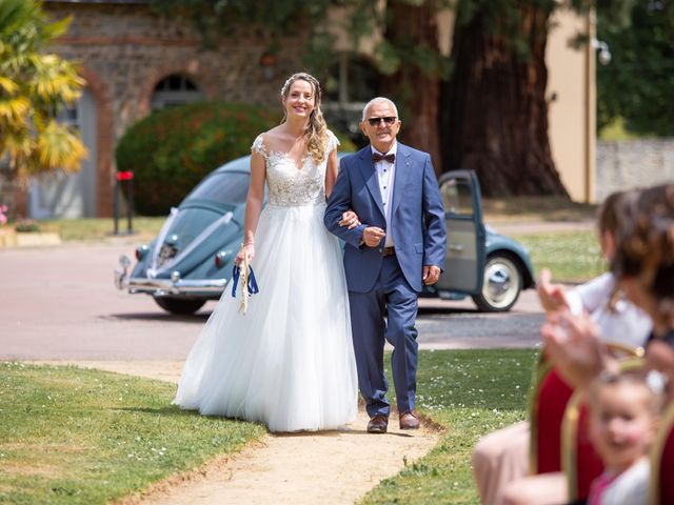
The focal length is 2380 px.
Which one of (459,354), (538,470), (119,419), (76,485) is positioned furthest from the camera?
(459,354)

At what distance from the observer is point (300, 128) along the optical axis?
47.2ft

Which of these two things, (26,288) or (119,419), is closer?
(119,419)

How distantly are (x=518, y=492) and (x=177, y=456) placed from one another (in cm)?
551

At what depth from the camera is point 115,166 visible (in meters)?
54.5

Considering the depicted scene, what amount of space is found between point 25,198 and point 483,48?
429 inches

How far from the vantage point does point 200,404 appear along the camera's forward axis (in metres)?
14.4

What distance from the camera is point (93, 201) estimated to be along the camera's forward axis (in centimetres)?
5565

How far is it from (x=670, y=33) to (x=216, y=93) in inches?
1002

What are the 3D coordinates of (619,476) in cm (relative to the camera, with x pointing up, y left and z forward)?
(-57, -72, 604)

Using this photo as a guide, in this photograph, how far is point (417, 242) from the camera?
1401 centimetres

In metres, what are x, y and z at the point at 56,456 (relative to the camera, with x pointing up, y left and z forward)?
(-1.01, 1.39, 11.80)

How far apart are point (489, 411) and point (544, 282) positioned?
6.61 meters

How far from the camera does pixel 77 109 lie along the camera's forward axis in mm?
54881

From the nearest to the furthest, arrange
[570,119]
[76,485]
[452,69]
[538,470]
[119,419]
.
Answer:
[538,470]
[76,485]
[119,419]
[452,69]
[570,119]

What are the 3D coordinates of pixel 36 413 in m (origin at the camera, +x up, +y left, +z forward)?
(-0.93, 1.72, 13.66)

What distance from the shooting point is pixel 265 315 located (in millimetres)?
14192

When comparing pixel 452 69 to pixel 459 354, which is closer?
pixel 459 354

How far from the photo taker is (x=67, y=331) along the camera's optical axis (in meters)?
22.7

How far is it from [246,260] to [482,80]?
40.6m

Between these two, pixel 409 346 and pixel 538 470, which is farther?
pixel 409 346

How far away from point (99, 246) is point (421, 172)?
86.8ft

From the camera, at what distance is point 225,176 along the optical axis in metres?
25.4
